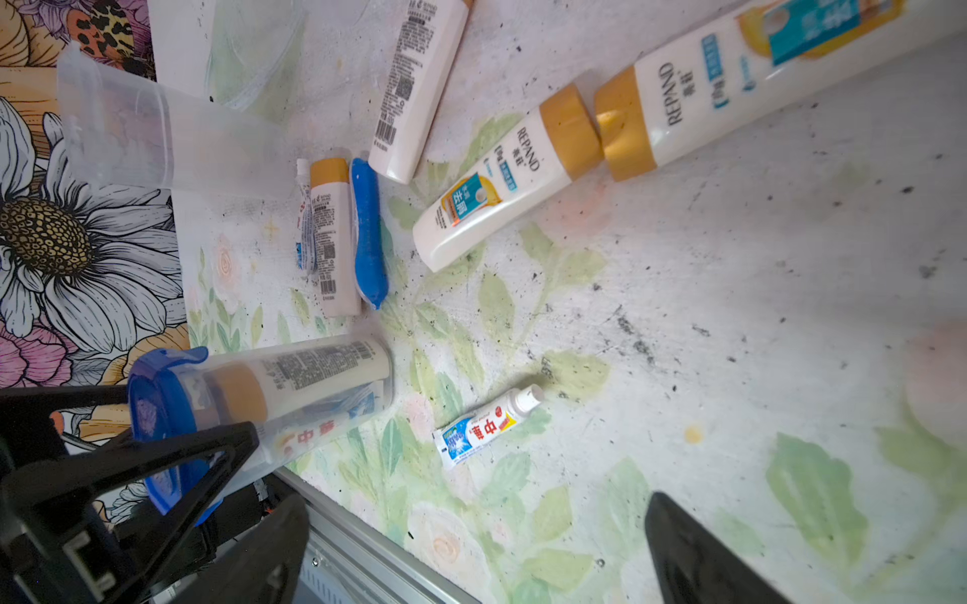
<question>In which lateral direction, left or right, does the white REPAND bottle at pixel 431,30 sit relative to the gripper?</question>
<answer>Left.</answer>
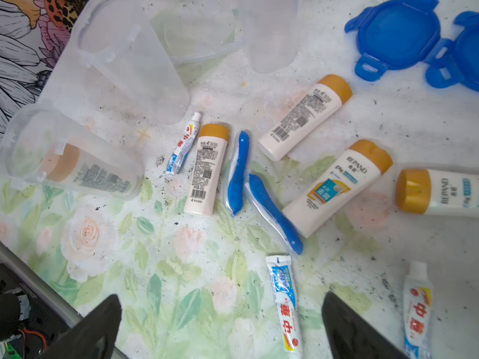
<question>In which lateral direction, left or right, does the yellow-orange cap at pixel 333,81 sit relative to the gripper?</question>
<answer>Right.</answer>
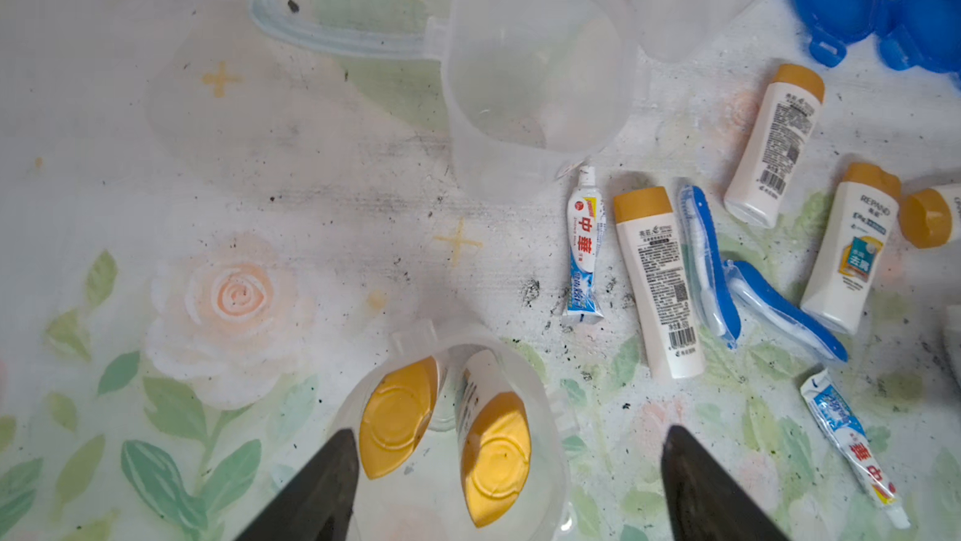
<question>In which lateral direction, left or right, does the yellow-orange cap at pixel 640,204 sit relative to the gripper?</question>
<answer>Right.</answer>
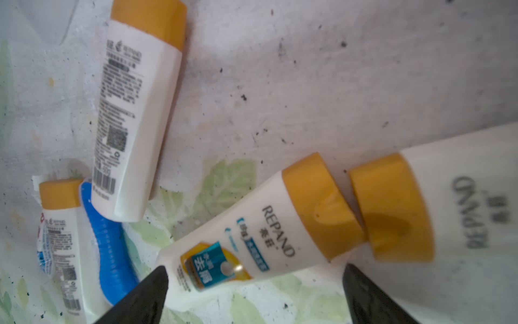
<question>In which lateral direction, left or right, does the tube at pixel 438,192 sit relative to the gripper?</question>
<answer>Right.</answer>
